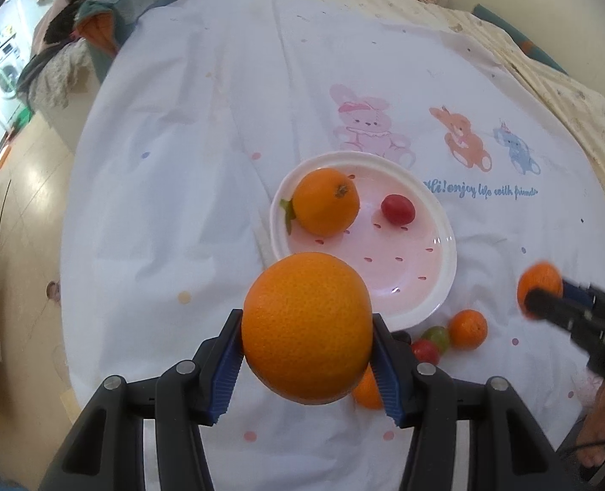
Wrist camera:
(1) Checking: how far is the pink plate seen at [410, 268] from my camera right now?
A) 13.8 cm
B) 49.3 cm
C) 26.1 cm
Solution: C) 26.1 cm
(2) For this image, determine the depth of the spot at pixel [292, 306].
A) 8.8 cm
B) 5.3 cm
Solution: A) 8.8 cm
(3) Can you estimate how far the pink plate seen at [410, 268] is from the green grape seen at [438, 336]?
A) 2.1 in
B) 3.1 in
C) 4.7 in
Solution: B) 3.1 in
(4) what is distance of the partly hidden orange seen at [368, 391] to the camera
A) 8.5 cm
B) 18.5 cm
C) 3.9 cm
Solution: B) 18.5 cm
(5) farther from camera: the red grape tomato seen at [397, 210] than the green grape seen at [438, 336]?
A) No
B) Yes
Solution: B) Yes
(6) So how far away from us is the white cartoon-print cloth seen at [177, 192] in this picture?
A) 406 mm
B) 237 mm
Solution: B) 237 mm
